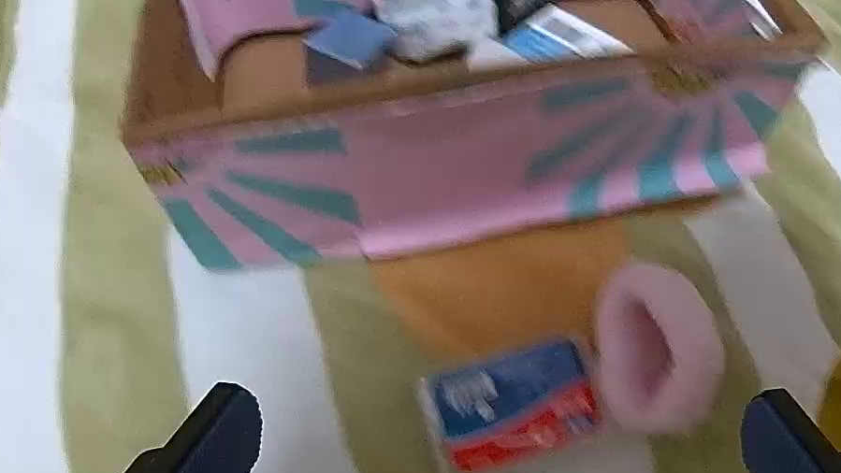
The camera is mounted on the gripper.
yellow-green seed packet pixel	no yellow-green seed packet visible
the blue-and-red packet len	6.9 cm
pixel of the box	x=464, y=165
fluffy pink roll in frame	yes
